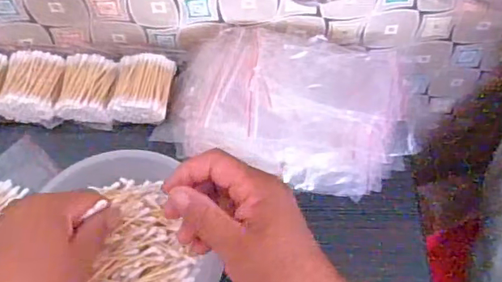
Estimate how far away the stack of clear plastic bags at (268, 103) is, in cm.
51.8
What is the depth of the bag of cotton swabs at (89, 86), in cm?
53.7
